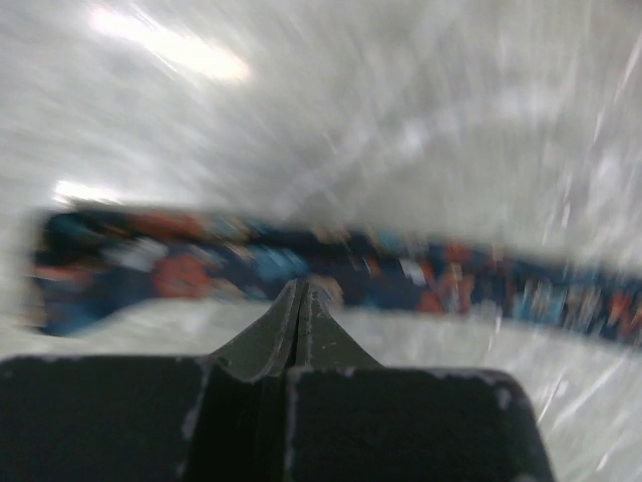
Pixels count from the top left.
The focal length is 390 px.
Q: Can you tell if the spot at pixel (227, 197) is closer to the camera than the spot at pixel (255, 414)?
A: nope
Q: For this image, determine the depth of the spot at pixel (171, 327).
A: about 21.9cm
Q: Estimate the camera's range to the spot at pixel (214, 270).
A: about 19.9cm
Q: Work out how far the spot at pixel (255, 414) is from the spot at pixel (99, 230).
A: about 17.3cm
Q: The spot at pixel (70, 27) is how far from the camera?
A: about 16.8cm
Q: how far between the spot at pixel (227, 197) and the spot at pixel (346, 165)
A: about 6.6cm
